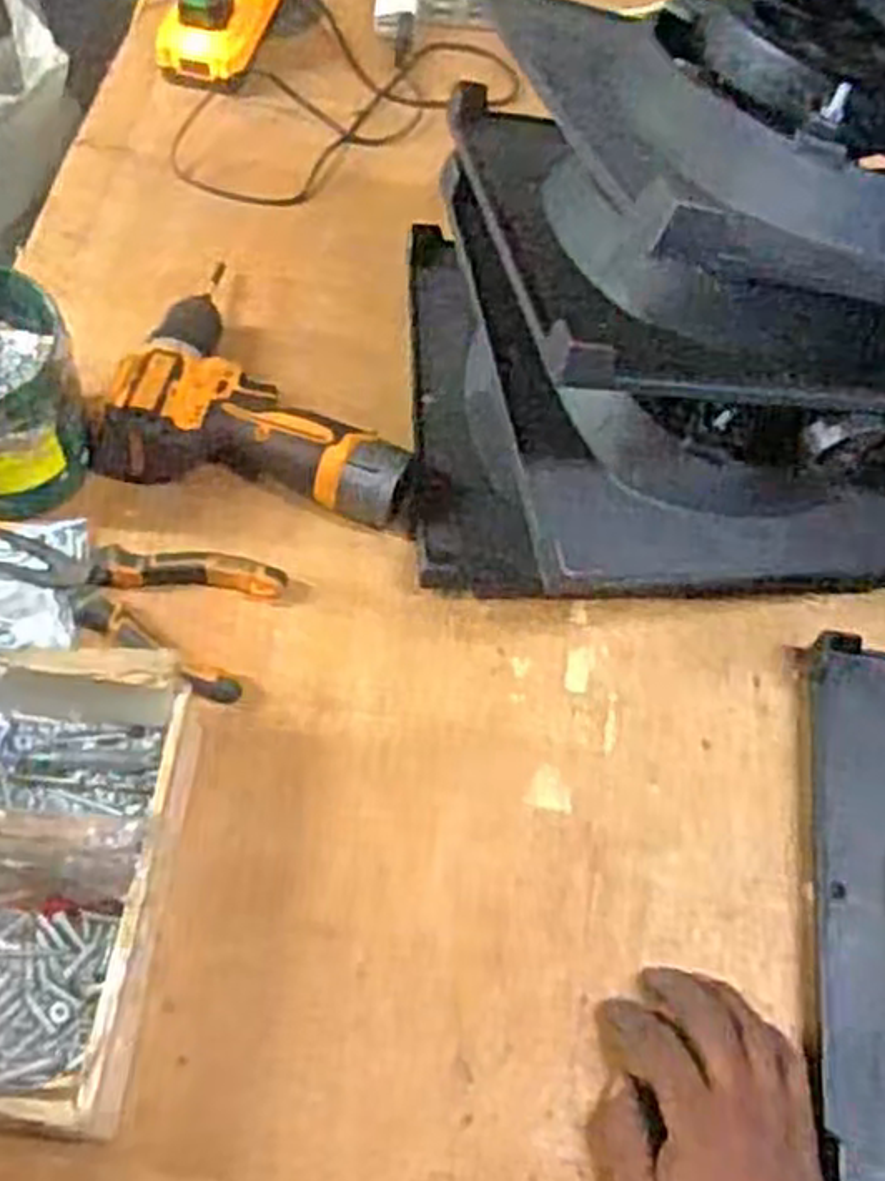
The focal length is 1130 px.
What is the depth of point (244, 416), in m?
0.74
